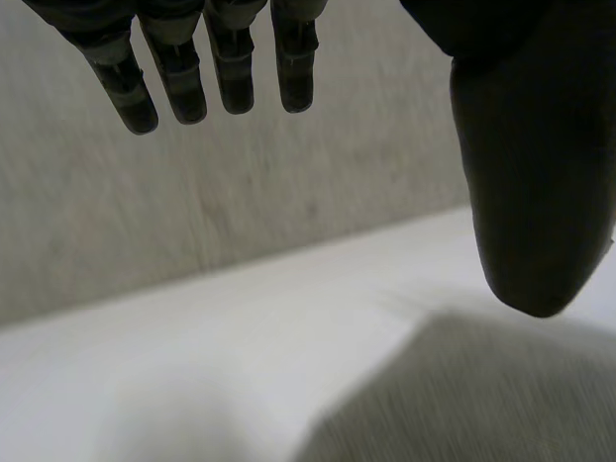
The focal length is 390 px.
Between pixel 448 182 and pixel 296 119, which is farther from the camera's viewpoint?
pixel 448 182

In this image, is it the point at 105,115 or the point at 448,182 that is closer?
the point at 105,115

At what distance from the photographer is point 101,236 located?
0.583 meters

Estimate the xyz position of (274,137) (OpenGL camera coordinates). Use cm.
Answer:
(-5.8, 16.6, -68.5)

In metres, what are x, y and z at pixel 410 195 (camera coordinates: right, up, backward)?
(0.222, 0.077, -0.844)

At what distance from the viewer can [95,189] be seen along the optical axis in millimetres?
571

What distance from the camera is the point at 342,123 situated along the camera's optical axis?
74.2cm

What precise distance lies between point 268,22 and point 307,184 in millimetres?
283

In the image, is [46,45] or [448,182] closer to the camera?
[46,45]

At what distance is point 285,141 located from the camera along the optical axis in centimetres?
69.6

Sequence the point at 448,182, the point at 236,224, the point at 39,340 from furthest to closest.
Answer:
1. the point at 448,182
2. the point at 236,224
3. the point at 39,340

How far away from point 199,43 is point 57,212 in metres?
0.332

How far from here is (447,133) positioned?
0.864m

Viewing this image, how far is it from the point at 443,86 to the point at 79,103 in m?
0.695

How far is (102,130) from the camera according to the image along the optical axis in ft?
1.851

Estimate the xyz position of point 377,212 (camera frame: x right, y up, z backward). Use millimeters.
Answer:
(145, 39, -811)

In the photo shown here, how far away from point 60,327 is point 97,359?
5.59 inches

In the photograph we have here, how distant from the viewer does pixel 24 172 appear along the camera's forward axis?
0.529 meters

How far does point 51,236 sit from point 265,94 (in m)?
0.400

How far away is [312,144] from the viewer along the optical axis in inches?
28.35

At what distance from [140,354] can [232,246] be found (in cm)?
27.9

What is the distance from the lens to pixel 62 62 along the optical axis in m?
0.531

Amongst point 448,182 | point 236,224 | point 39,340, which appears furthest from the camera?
point 448,182
